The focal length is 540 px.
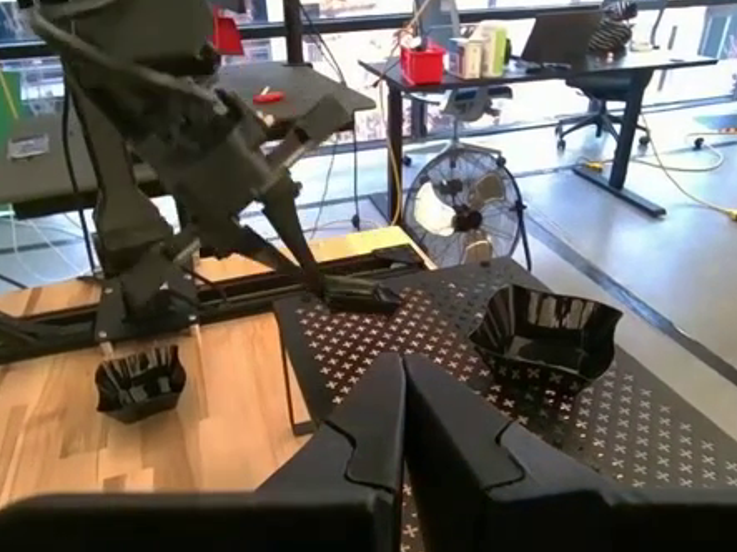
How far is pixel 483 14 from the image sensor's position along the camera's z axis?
346.7 cm

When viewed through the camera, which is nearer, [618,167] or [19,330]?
[19,330]

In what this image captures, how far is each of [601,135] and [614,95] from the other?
44.0 cm

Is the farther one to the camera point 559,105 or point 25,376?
point 559,105

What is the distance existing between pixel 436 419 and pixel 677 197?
11.598ft

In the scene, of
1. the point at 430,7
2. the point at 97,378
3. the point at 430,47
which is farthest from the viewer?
the point at 430,7

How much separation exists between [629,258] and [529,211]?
0.637 meters

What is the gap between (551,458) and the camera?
6.4 cm

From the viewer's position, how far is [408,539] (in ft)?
0.877

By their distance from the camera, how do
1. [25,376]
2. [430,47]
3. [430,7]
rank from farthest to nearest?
[430,7]
[430,47]
[25,376]

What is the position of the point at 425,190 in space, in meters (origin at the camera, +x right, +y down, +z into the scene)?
(0.239, -0.363, 2.305)

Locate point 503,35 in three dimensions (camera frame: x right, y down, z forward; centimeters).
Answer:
(57.7, -103.2, 233.3)

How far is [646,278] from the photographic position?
2379mm

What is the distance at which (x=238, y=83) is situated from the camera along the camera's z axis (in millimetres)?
1284

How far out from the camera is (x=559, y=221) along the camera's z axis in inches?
114.16

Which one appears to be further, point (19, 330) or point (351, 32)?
point (351, 32)

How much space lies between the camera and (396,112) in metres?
2.533

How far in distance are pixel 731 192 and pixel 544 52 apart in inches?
59.49

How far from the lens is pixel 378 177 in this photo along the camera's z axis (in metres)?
3.250

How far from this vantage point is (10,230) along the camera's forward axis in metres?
2.847

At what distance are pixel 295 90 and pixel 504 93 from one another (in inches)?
88.60

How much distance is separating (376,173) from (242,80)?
79.25 inches

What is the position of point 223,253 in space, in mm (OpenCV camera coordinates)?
(-92, -14, 340)
